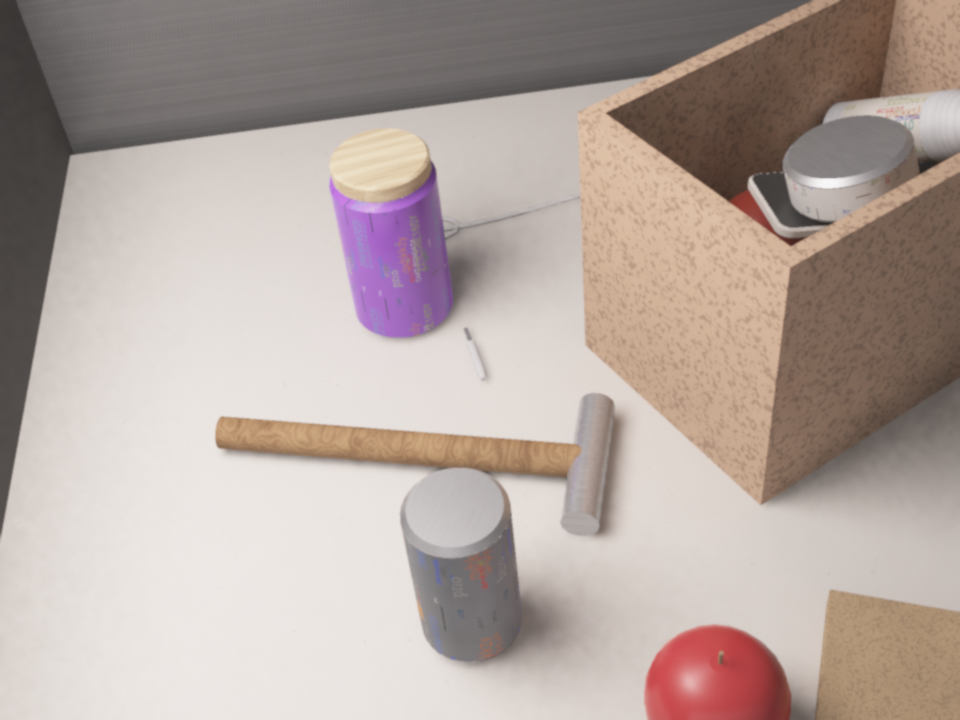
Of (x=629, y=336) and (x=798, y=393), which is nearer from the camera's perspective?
(x=798, y=393)

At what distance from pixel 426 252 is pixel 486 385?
112mm

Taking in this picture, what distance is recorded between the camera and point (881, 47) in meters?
0.982

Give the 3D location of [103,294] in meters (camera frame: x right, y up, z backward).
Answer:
(-0.323, 0.056, -1.097)

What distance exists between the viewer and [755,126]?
949mm

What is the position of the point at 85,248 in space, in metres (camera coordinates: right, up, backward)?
(-0.352, 0.100, -1.143)

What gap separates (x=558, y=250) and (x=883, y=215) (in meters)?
0.376

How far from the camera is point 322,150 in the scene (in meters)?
1.218

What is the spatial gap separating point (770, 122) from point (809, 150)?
0.101m

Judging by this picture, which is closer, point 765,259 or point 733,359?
point 765,259

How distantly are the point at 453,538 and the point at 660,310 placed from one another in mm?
242

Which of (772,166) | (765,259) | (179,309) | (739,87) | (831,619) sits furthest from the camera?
(179,309)

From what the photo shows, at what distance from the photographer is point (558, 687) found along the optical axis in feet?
2.625

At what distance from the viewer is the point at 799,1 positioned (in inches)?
48.66

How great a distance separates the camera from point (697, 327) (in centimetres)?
84.7

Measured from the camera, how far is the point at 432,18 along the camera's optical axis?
1202 mm

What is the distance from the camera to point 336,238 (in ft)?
3.689
